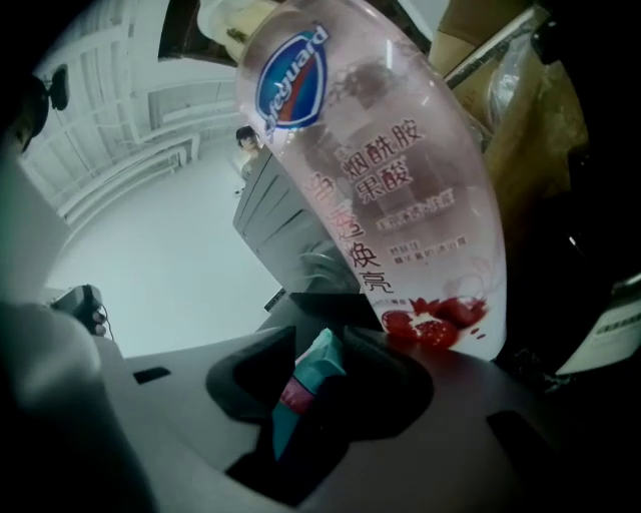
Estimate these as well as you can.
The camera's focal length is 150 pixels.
> how far is the spot at (289, 216) from the spot at (248, 272) in real life
Measure in feet. A rough figure will do. Digits only.
5
> farther from camera: the spot at (289, 216) or the spot at (248, 272)?
spot at (248, 272)
> How far away from the viewer does the spot at (224, 323) sit? Measure in feet. A rough figure will do. Digits only.
5
> Camera distance of the spot at (262, 301)? Measure in feet. A rough figure will do. Digits only.
6
